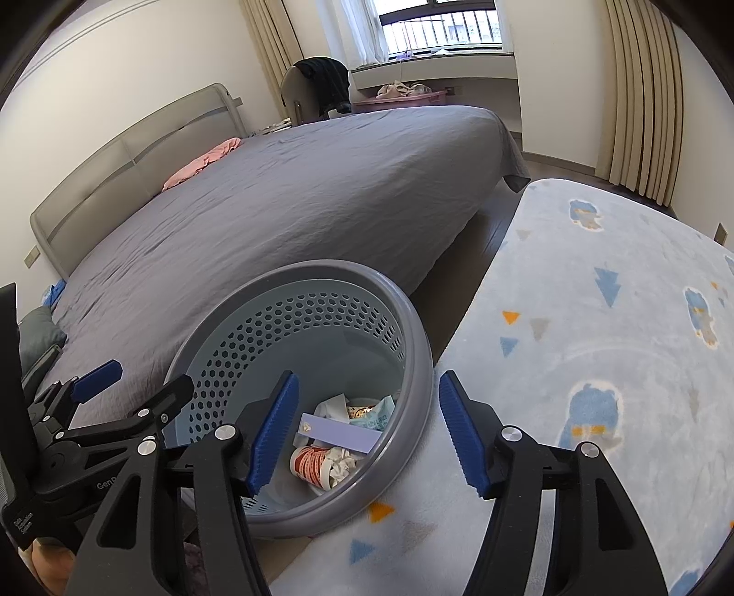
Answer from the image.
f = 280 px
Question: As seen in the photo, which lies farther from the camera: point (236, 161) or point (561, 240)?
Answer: point (236, 161)

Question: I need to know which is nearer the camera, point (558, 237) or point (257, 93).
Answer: point (558, 237)

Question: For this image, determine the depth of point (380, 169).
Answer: 48 centimetres

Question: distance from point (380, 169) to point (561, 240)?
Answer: 34 centimetres

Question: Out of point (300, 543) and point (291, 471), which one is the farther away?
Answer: point (291, 471)

